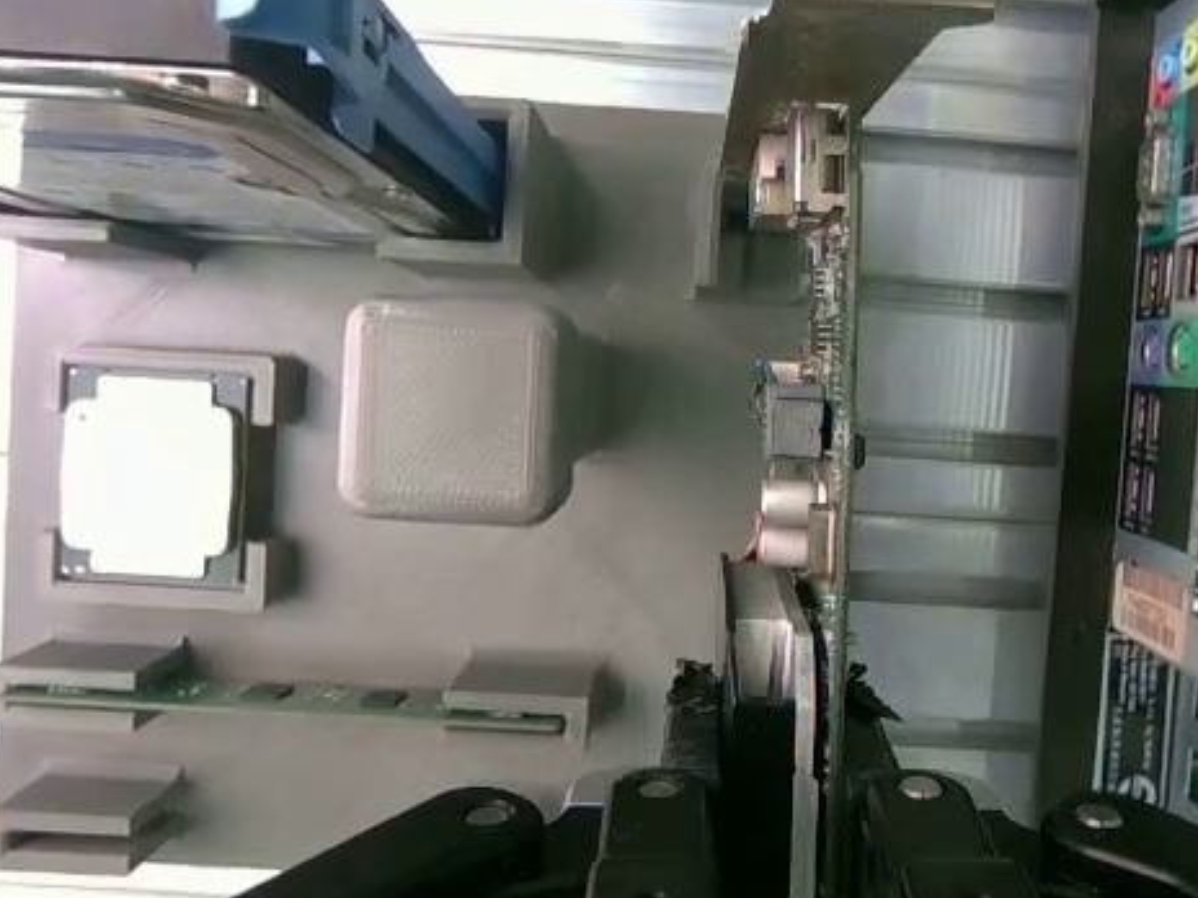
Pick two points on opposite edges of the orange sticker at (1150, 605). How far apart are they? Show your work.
Physical size ≈ 1.8 cm
Endpoints: (1145, 645), (1155, 571)
Size in pixels = √((1155 - 1145)² + (645 - 571)²) = 75 px
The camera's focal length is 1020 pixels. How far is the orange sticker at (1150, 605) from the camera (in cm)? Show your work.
Depth = focal length × physical size / size in pixels = 1020 × 1.8 / 75 = 24.5 cm
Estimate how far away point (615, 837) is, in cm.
9.4
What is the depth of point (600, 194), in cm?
27.1
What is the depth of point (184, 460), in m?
0.254
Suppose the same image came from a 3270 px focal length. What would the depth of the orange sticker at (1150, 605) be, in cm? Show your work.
Depth = focal length × physical size / size in pixels = 3270 × 1.8 / 75 = 78.5 cm
